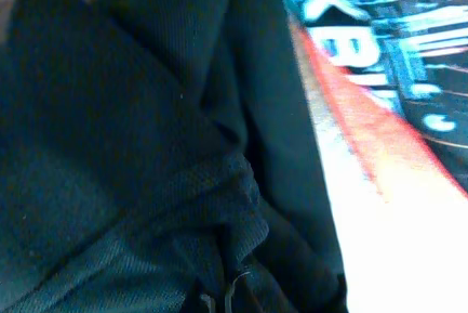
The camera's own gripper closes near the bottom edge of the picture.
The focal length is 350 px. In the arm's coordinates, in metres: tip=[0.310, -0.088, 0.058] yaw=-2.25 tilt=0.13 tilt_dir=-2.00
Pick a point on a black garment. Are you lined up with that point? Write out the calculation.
Black garment: at (89, 248)
Spot straight below the gripper: (210, 259)
Offset right in the picture ≈ -0.042 m
Offset up in the picture ≈ -0.004 m
Picture right, in the arm's axes = (cos(yaw), sin(yaw)) = (cos(-2.25), sin(-2.25)) = (-0.628, -0.778)
Picture up, in the arm's axes = (-sin(yaw), cos(yaw)) = (0.778, -0.628)
Move = offset right × picture right + offset up × picture up = -0.042 × (-0.628, -0.778) + (-0.004) × (0.778, -0.628) = (0.023, 0.035) m
New position = tip + move = (0.310, -0.088) + (0.023, 0.035) = (0.333, -0.053) m
Distance to move = √(0.023² + 0.035²) = 0.042 m
Lined up (within 0.02 m)? 0.042 ≥ 0.02, so no
